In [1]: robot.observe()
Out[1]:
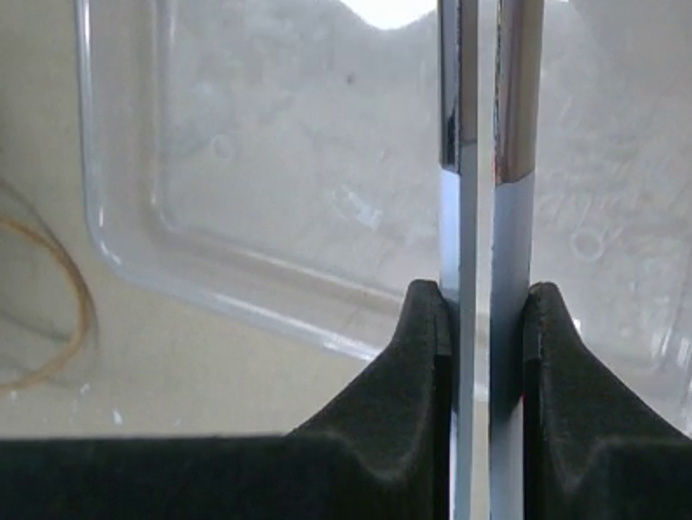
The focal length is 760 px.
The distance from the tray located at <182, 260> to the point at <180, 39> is 0.09 m.
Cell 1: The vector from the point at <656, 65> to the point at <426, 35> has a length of 0.07 m.
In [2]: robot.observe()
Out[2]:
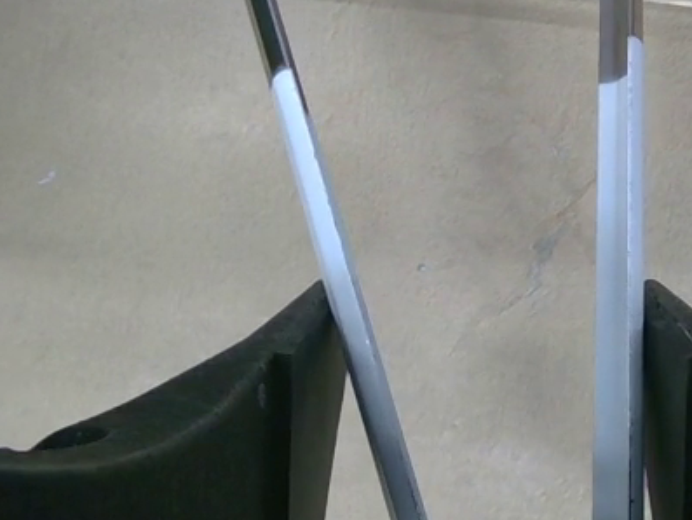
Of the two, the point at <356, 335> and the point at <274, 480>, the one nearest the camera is the point at <274, 480>.
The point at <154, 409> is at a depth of 0.09 m.
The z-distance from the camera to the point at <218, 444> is 0.08 m.
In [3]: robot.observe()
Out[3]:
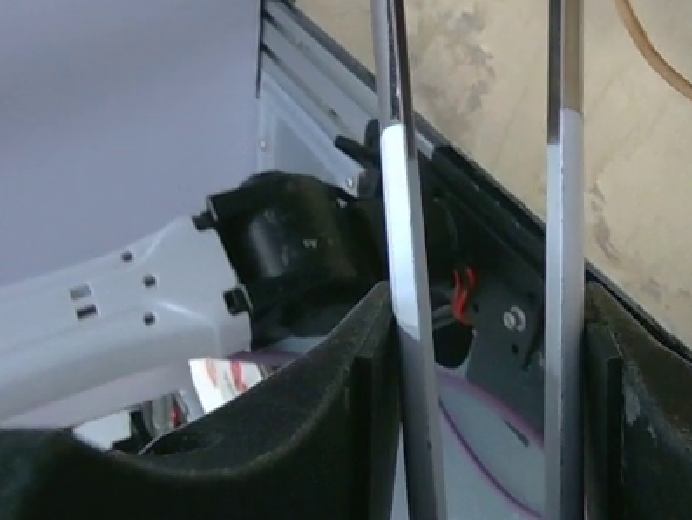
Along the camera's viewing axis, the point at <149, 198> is 0.73 m out.
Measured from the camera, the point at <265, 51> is 0.68 m away.
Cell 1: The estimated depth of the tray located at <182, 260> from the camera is 0.33 m.
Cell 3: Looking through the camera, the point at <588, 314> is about 0.12 m away.
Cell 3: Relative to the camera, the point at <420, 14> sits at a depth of 0.47 m.
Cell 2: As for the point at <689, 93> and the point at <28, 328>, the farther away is the point at <28, 328>.
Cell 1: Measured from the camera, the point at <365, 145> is 0.26 m away.
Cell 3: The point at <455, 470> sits 0.54 m from the camera.
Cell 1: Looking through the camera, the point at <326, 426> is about 0.08 m away.
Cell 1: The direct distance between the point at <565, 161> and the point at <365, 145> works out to 0.07 m.
